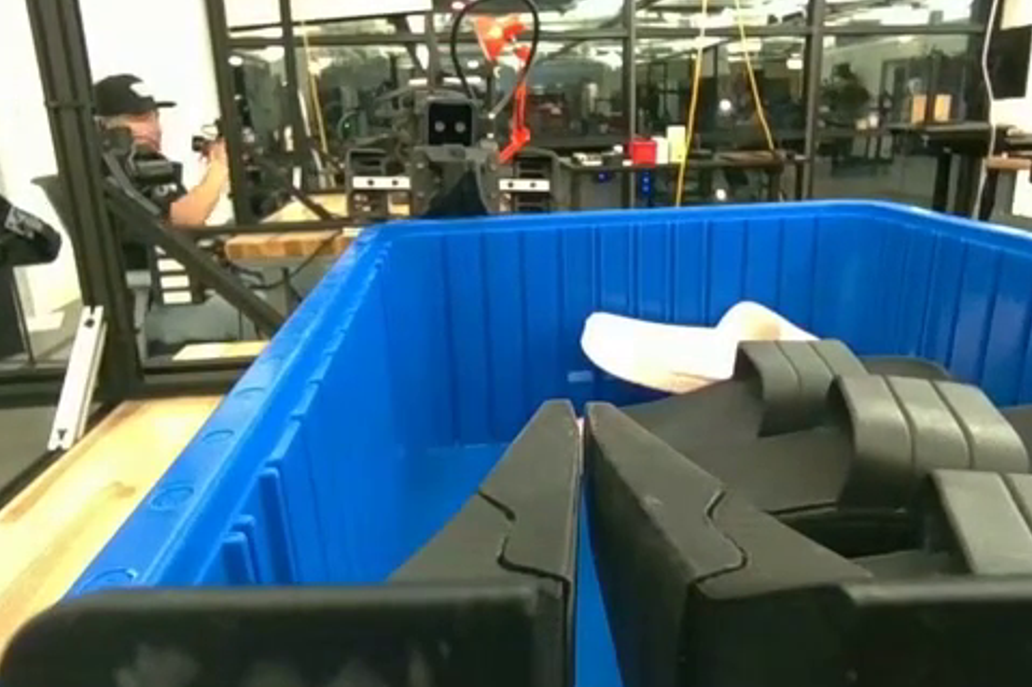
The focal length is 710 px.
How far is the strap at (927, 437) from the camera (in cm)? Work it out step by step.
Actual span ~ 7.6 cm
Opposite edges: (855, 444), (1013, 429)
Apparent span = sqrt((1013 - 855)**2 + (444 - 429)**2) = 159 px
Depth = focal length * actual span / apparent span = 710 * 7.6 / 159 = 33.9 cm
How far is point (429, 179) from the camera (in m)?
0.58
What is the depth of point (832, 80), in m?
4.84
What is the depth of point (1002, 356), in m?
0.44
